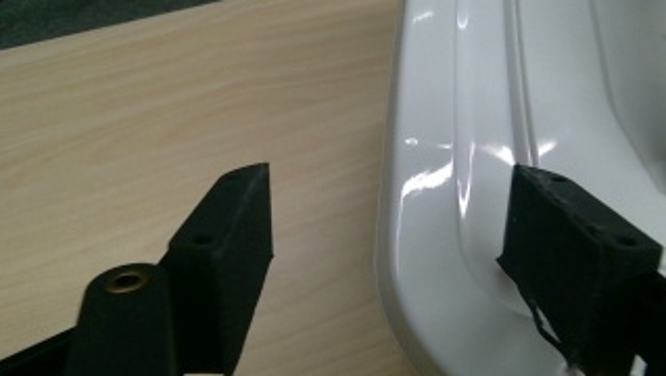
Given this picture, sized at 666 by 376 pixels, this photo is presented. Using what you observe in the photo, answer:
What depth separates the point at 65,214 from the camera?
0.257 m

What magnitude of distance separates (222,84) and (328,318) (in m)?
0.169

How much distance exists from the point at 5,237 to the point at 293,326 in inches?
6.50

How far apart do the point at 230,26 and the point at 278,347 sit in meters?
0.228

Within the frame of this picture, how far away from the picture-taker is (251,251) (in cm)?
8.7

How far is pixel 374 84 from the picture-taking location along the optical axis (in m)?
0.301

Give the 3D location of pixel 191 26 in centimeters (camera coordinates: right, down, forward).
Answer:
(-10.3, -11.8, 33.0)

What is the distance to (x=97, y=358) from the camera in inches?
2.11

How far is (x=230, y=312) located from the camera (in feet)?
0.248

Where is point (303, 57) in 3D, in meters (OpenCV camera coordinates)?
(-0.020, -0.091, 0.314)

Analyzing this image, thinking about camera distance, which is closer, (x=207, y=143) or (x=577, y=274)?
(x=577, y=274)

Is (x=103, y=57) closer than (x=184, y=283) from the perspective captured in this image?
No

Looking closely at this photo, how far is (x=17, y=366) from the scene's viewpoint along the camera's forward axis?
65 mm

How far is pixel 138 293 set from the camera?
0.211ft

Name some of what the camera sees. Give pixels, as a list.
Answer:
- lid (556, 59)

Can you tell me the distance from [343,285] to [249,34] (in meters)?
0.195

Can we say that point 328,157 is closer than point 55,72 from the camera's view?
Yes

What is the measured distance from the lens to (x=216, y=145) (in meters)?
0.279
